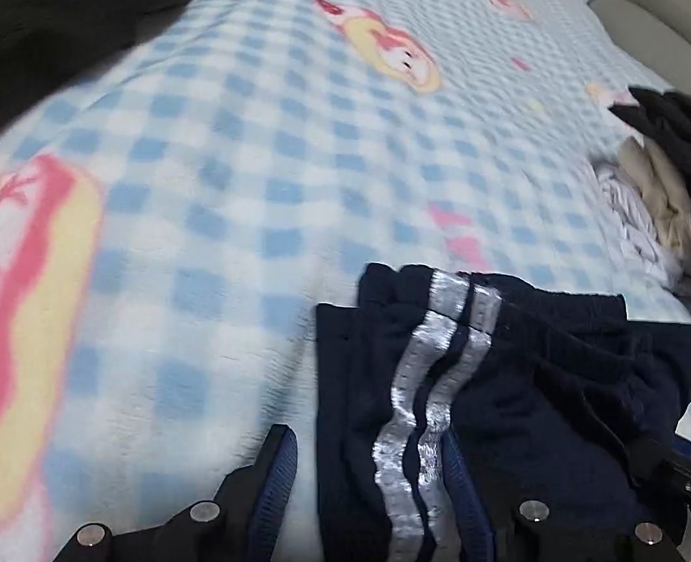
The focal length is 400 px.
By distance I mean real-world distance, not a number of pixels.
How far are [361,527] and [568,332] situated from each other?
10.5 cm

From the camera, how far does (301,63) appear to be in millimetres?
199

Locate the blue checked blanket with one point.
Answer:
[278,129]

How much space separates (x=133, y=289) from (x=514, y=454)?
0.410 feet

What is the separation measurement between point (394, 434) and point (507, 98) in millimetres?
351

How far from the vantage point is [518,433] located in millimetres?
115

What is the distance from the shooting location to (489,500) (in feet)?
0.233

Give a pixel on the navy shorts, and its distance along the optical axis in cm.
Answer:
(505, 421), 11.4 cm

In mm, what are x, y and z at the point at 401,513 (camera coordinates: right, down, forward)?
(14, 59, 89)

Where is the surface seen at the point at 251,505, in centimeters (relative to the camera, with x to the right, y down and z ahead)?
(-2.0, 4.5, 7.1)

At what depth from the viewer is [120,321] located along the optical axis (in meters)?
0.089

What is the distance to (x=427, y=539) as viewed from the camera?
8.6 cm

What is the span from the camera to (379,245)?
0.149m

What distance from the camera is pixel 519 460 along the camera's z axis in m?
0.112

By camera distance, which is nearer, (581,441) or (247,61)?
(581,441)

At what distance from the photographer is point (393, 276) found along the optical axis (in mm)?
130

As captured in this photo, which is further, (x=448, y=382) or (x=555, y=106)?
(x=555, y=106)

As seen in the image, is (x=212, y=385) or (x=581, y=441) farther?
(x=581, y=441)

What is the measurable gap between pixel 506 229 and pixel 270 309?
0.138 meters
